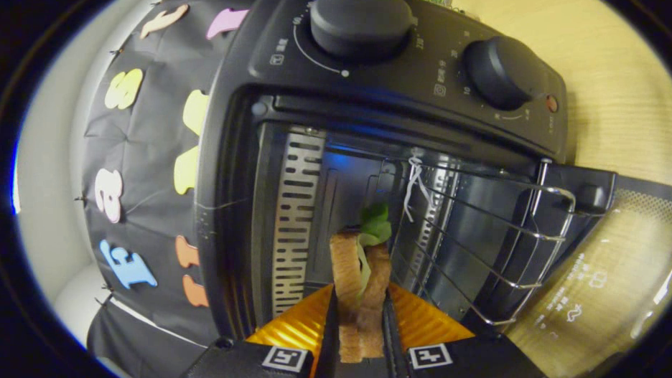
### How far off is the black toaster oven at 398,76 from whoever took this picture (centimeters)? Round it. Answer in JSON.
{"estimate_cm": 7}

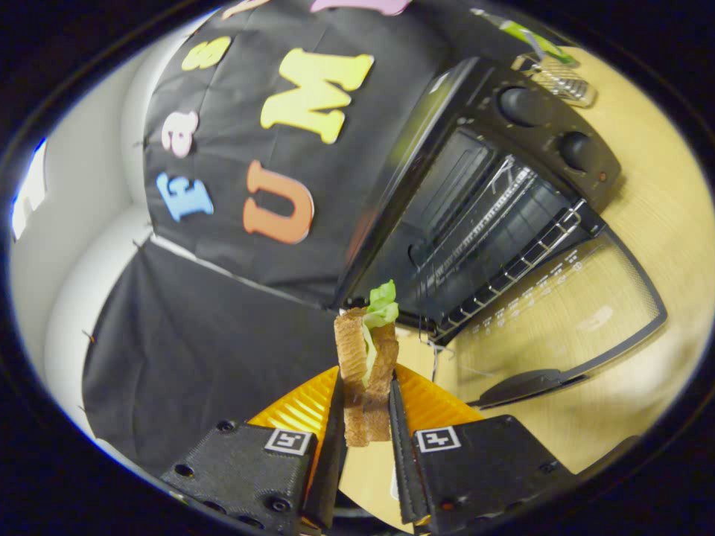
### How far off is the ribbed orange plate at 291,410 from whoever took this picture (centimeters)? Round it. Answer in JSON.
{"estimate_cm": 9}

